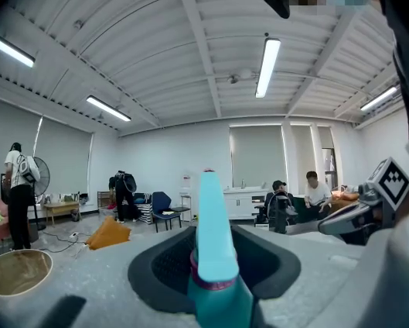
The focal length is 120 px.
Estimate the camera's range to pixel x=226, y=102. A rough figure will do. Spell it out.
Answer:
two hundred eighty-one centimetres
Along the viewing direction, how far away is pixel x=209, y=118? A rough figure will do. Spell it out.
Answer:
three hundred twenty-six centimetres
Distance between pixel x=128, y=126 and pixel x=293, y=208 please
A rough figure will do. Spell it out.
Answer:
five hundred seventeen centimetres
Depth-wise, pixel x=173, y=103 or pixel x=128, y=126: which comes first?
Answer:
pixel x=173, y=103
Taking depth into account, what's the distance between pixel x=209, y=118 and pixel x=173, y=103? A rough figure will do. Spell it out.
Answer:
one hundred six centimetres
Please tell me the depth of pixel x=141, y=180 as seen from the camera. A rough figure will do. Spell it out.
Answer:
three hundred sixty-five centimetres
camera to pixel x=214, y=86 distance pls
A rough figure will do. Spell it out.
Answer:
two hundred six centimetres
